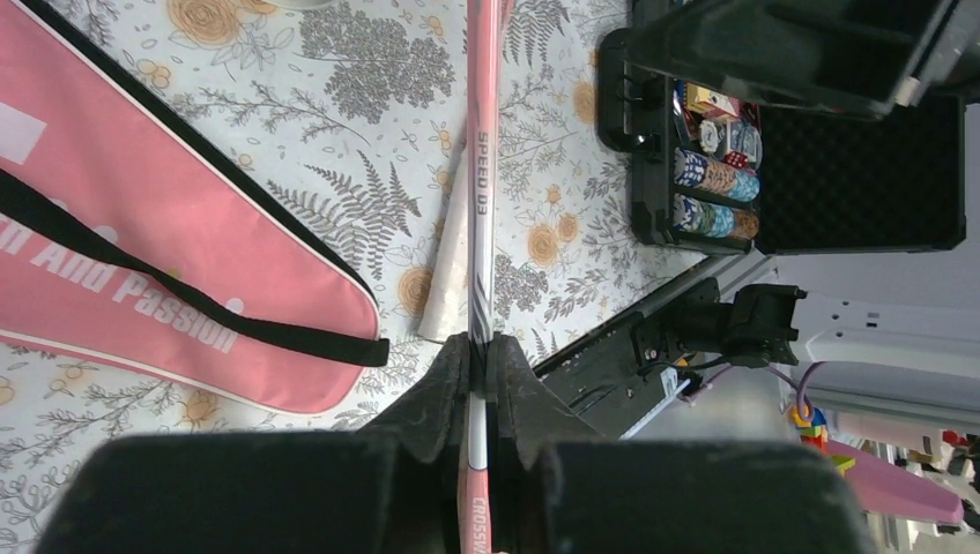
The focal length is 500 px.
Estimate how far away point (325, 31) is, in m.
0.362
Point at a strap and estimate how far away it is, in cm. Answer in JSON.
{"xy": [26, 204], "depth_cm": 24.9}
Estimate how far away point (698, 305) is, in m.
0.618
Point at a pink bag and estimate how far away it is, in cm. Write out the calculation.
Location: (157, 264)
Opposite edges: (48, 349), (219, 151)
Apparent size = sqrt((219 - 48)^2 + (349 - 151)^2) = 262 px
Physical size: about 14.0 cm
Distance = focal length * physical size / apparent size = 500 * 14.0 / 262 = 26.7 cm
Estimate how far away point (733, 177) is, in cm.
60.4
